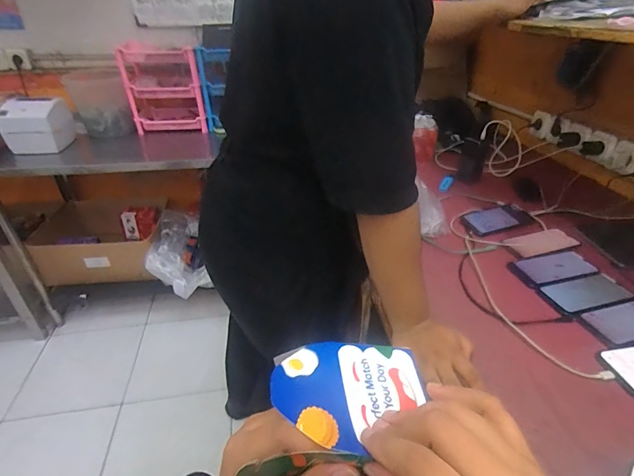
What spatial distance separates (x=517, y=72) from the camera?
1304 millimetres

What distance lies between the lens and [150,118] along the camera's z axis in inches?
58.57

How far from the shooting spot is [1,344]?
1.44 m

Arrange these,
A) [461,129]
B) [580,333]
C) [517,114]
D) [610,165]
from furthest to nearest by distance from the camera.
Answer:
[517,114] → [461,129] → [610,165] → [580,333]

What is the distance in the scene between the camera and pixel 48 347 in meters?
1.48

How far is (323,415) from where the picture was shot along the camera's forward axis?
23.6 centimetres

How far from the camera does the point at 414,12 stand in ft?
1.31

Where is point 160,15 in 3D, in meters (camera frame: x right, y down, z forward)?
(-0.599, -0.849, 1.386)

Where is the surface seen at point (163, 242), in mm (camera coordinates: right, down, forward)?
(-649, 20, 1533)

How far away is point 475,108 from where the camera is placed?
4.854 feet

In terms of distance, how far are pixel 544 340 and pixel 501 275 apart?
162 mm

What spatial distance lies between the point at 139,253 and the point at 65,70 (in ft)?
2.44

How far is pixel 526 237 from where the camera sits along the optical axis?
0.81 meters

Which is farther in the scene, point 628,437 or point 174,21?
point 174,21

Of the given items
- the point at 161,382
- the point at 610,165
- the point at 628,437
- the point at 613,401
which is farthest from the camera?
the point at 161,382

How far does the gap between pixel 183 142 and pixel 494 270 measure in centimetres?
134.5

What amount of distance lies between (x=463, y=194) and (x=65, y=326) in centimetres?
164.2

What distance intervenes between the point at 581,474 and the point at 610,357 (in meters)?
0.21

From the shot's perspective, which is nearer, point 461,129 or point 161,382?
point 461,129

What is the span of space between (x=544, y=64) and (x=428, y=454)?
1.43 meters

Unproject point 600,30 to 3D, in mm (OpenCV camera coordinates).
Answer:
(482, -352, 617)

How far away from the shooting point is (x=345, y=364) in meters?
0.28

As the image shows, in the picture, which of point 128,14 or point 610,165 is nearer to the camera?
point 610,165
